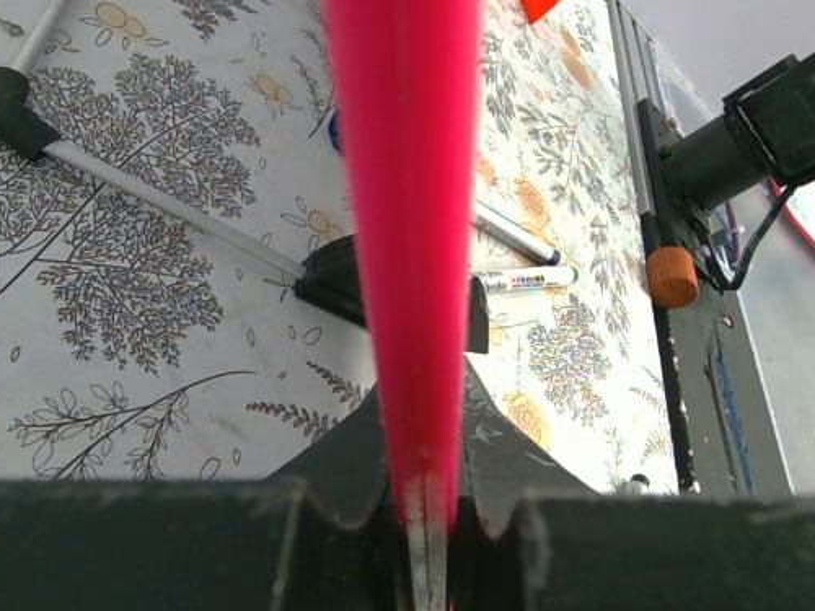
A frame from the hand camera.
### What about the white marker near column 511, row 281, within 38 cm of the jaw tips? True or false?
true

